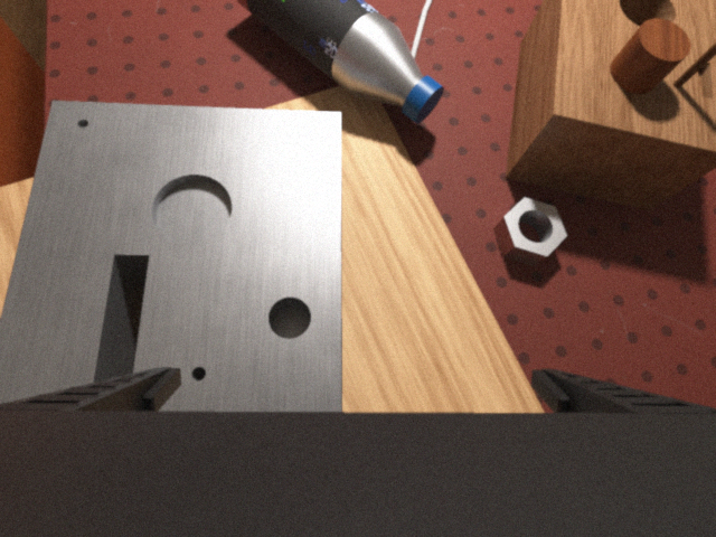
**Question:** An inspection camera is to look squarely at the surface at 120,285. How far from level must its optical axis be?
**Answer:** 0°.

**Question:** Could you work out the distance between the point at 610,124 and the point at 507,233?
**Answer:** 8.8 cm.

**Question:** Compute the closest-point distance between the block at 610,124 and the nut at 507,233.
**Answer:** 2.6 cm.

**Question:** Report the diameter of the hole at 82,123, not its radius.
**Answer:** 0.6 cm.

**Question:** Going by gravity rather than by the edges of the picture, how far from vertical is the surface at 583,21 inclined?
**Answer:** 90°.

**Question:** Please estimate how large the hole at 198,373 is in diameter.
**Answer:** 0.7 cm.

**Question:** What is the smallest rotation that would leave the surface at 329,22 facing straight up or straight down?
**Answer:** 34°.

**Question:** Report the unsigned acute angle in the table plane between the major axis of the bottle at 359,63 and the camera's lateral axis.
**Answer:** 42°.

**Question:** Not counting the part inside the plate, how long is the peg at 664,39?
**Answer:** 2.7 cm.

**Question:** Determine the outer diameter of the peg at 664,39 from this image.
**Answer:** 3.1 cm.

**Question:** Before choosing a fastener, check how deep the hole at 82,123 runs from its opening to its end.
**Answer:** 0.4 cm.

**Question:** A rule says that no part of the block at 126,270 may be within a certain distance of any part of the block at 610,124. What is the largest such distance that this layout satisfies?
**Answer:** 12.6 cm.

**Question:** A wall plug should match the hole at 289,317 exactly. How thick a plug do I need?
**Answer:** 2.2 cm.

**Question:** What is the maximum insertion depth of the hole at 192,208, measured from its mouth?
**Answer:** 0.7 cm.

